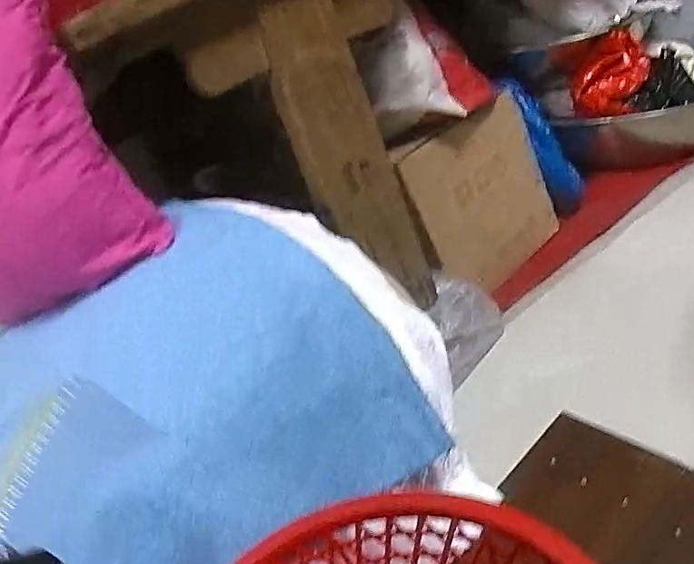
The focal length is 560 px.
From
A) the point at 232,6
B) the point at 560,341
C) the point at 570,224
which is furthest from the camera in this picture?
the point at 570,224

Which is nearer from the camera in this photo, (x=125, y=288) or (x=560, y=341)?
(x=125, y=288)

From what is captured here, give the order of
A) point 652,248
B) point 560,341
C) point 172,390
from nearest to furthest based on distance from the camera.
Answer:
point 172,390 → point 560,341 → point 652,248

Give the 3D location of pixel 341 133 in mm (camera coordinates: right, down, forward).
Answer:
(-13, -184, 672)

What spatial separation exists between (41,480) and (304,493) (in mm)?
176

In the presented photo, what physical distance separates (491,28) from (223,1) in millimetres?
709

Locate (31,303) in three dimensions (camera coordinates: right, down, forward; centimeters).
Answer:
(-35.0, -0.2, 55.2)

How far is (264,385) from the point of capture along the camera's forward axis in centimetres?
31.3

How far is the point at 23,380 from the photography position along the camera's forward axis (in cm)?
44.9

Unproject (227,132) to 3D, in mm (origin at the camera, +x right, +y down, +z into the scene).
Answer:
(-247, -313, 1099)

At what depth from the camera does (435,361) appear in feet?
1.194

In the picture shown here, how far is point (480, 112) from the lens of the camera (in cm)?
86.5

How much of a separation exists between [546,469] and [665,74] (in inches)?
39.38

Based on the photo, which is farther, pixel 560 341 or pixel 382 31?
pixel 560 341

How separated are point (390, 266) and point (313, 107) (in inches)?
9.46

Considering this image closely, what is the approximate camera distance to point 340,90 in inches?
25.85

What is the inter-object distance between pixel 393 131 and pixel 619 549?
2.133 feet

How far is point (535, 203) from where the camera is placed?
0.992 metres

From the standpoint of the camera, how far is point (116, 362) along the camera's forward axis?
37.0 cm

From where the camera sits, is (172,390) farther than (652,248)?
No

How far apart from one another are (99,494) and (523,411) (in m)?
0.597

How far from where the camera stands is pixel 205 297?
39.0 cm

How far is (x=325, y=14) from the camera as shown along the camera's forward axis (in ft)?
2.037
